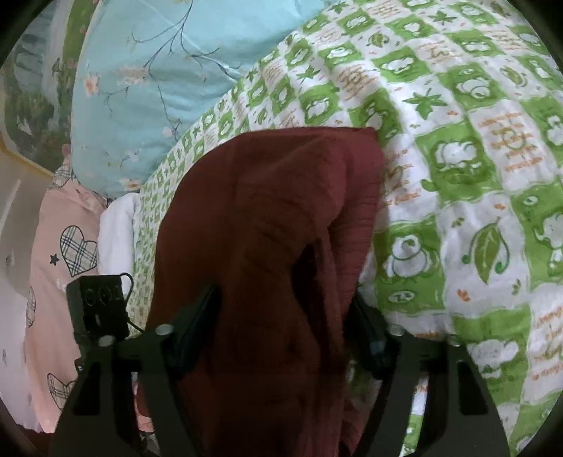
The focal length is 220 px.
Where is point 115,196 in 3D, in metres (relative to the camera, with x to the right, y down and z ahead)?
(-0.614, -0.141, 0.638)

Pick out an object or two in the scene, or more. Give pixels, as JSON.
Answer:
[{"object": "dark red garment", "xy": [267, 246]}, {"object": "green-and-white checked bed cover", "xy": [474, 168]}]

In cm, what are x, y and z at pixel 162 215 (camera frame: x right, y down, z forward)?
(-25.5, -4.1, 42.9)

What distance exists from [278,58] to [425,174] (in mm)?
236

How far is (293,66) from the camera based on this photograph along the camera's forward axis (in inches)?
7.40

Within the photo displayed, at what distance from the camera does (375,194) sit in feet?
0.347

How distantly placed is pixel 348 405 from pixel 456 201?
10.9 cm

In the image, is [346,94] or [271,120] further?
[271,120]

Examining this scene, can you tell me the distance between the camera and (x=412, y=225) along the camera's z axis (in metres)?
0.090

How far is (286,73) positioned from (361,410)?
11.55 inches

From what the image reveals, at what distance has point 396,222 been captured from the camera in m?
0.098

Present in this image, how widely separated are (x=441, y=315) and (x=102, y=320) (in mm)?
270

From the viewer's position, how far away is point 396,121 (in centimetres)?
10.5

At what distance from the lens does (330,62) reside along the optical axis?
152 millimetres

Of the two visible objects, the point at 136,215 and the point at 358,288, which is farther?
the point at 136,215

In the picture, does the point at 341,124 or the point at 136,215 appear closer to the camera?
the point at 341,124

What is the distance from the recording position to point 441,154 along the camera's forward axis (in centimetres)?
8.4

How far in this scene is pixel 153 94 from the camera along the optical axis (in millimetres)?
301
